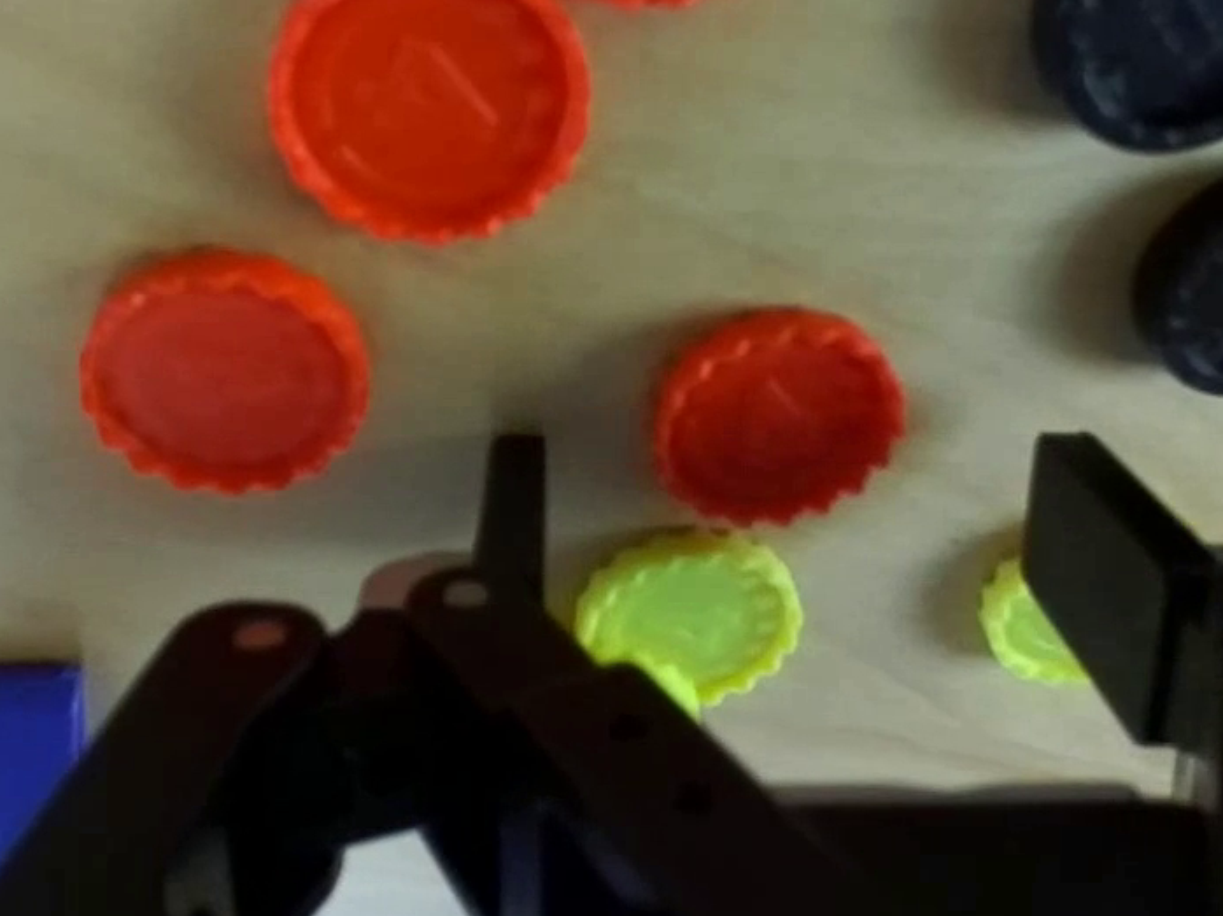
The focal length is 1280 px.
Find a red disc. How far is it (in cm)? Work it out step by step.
Pixel: (785, 394)
Endpoints: (656, 416), (903, 416)
Apparent size = 903 - 656 = 247 px
Physical size ≈ 3.2 cm
Distance from the camera = focal length · physical size / apparent size = 1280 · 3.2 / 247 = 16.6 cm
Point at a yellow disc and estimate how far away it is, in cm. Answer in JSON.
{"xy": [691, 610], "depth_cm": 17.9}
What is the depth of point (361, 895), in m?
0.22
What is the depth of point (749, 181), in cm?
14.5
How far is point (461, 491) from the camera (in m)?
0.17
